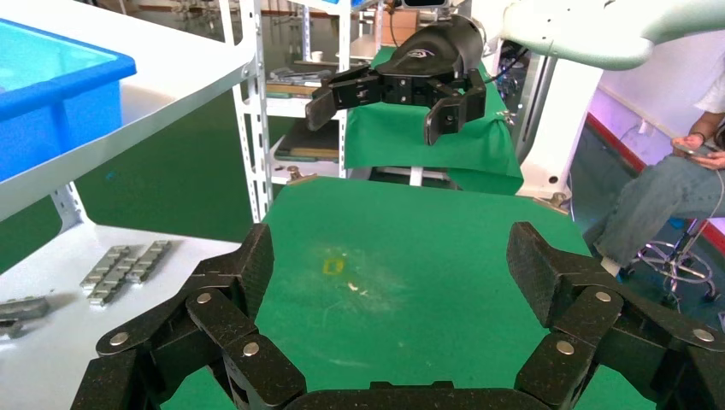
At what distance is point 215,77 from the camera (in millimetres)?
519

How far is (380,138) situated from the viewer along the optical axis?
1.48 m

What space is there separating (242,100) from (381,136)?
2.295 feet

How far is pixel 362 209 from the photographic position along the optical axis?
742 mm

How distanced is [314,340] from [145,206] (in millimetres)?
2074

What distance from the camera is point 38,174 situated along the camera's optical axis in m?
0.28

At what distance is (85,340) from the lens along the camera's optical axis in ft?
1.96

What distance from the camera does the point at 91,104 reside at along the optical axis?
12.19 inches

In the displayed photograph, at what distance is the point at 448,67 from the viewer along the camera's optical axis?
13.81 inches

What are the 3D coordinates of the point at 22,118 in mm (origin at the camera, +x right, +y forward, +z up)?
(-237, 257, 64)

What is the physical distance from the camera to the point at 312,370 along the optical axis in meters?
0.45

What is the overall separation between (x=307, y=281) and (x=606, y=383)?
0.42 m

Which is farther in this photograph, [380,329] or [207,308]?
[380,329]

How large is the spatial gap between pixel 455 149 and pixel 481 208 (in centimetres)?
76.0

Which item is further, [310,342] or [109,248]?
[109,248]

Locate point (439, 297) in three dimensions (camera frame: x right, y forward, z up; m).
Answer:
(0.114, 0.562, -0.133)

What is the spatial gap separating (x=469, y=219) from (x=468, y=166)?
0.81 meters

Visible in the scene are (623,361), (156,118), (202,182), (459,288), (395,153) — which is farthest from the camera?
(202,182)

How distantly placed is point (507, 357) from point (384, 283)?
200 millimetres

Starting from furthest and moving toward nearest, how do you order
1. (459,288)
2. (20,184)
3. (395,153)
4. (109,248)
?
(395,153), (109,248), (459,288), (20,184)

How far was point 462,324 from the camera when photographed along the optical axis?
1.714 feet

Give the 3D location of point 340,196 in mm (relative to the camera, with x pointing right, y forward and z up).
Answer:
(-47, 777, 27)

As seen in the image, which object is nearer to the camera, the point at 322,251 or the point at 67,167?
the point at 67,167
